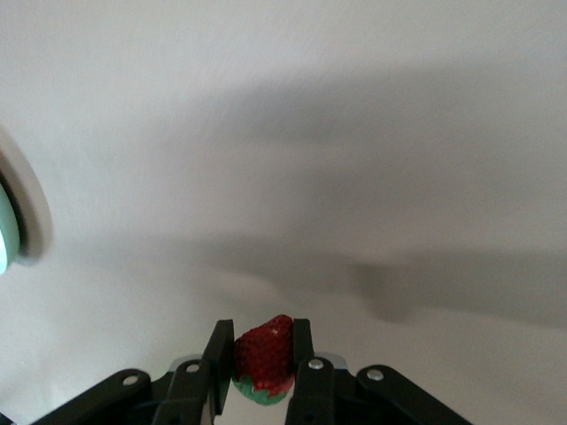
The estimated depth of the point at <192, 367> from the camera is 11.7 centimetres.
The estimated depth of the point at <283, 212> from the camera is 21.2 centimetres.
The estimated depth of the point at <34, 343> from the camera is 48.6 centimetres.
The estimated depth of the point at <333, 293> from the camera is 21.6 centimetres.
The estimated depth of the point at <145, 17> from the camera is 20.5 centimetres.
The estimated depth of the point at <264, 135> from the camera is 19.7 centimetres.
